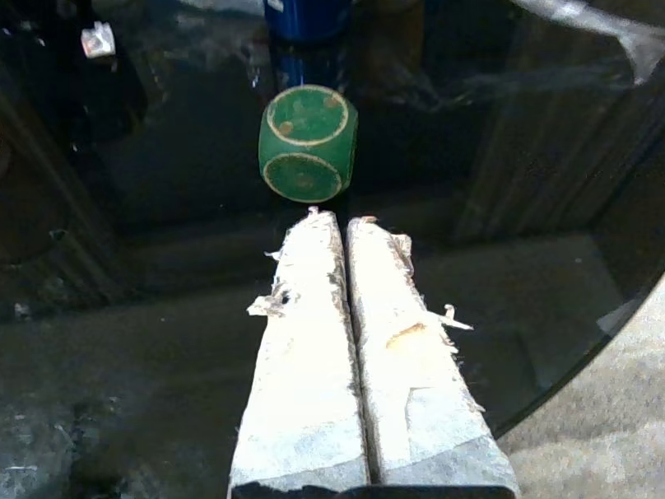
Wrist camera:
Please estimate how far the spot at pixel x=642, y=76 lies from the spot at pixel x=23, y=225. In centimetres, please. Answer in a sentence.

The vector from the spot at pixel x=642, y=76 to the spot at pixel x=23, y=225 has a length of 42.1 cm.

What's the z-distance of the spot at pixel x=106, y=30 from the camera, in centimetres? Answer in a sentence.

In camera coordinates, the spot at pixel x=106, y=30 has a depth of 40.0 cm.

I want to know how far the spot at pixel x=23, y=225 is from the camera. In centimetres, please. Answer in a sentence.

The camera is separated from the spot at pixel x=23, y=225 by 32.1 cm.

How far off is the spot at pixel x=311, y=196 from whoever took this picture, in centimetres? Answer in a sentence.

The spot at pixel x=311, y=196 lies at roughly 31.3 cm from the camera.

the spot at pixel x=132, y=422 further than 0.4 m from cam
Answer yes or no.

No

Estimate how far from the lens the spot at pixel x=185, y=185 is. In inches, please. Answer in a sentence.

From the lens, the spot at pixel x=185, y=185 is about 13.2 in away.

